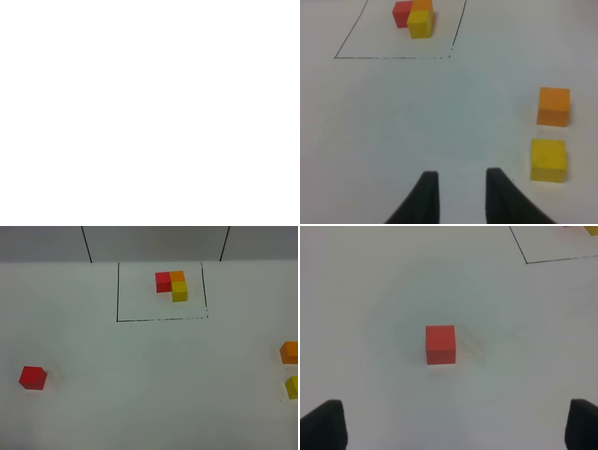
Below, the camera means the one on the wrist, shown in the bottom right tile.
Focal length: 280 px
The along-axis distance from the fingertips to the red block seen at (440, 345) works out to 22.6 centimetres.
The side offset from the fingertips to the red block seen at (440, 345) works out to 1.6 centimetres to the left.
